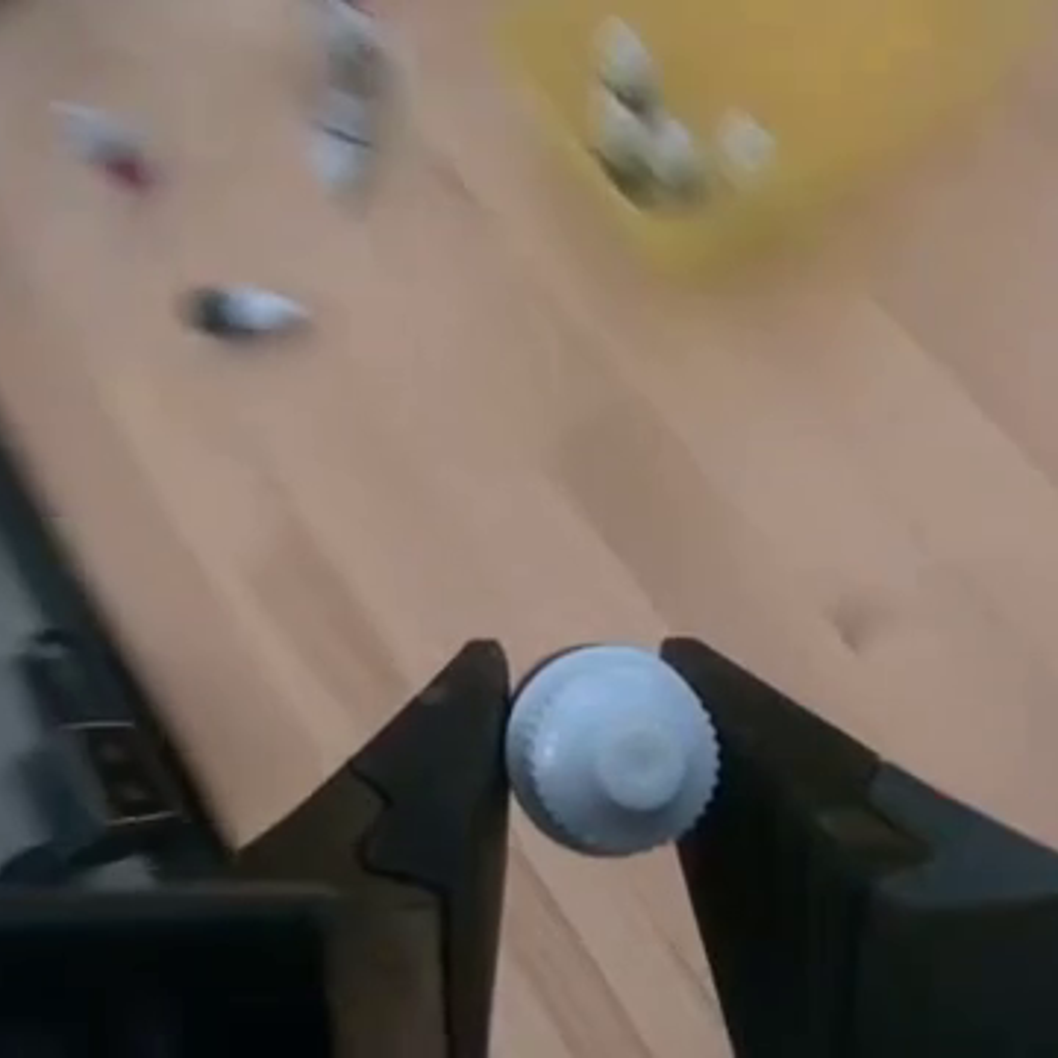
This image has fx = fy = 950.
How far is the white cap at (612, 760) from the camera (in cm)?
8.1
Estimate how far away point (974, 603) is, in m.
0.338
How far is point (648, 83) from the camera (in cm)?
38.7
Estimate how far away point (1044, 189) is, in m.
0.371
